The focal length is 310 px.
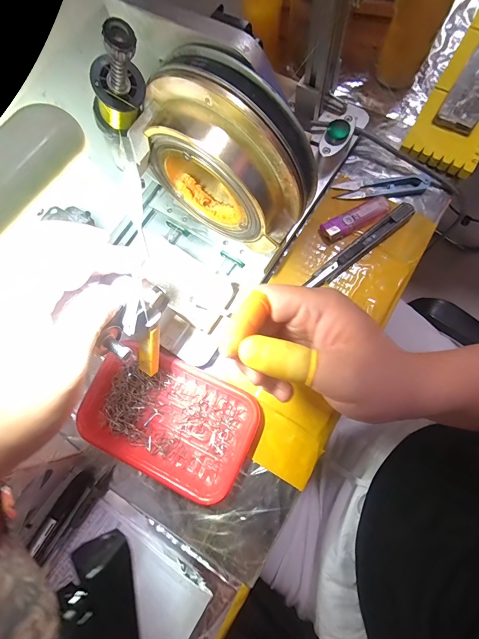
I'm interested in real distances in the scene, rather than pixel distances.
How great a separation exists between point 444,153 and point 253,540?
0.449 m

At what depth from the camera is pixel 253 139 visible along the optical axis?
0.524 ft

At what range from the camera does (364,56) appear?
425 millimetres

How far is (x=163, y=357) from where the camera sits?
0.312 m

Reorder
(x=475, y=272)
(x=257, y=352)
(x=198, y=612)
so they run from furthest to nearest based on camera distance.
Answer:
(x=475, y=272) > (x=198, y=612) > (x=257, y=352)

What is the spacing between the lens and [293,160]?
0.164 m

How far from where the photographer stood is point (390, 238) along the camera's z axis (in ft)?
1.097

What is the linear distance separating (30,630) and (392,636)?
33.4 cm

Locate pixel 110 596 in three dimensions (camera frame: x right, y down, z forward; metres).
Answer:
(-0.079, 0.169, 0.187)

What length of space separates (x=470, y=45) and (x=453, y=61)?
30 millimetres

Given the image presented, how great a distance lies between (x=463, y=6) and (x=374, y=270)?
40.7 cm

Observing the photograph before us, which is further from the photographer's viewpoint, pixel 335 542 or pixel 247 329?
pixel 335 542

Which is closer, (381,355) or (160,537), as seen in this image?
(381,355)

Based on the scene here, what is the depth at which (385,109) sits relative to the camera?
1.269 feet

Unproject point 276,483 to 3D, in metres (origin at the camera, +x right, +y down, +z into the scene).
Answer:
(0.035, 0.155, 0.289)

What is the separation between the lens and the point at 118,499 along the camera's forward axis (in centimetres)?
30.3

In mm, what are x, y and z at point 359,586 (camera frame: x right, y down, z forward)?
(139, 309, 354)

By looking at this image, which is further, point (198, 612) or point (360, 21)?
point (360, 21)

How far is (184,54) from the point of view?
16.1 cm

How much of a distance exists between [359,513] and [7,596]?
0.356 meters

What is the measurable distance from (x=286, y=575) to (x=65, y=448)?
1.075ft

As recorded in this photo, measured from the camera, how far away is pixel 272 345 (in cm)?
17.8

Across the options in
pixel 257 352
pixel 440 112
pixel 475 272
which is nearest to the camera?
pixel 257 352
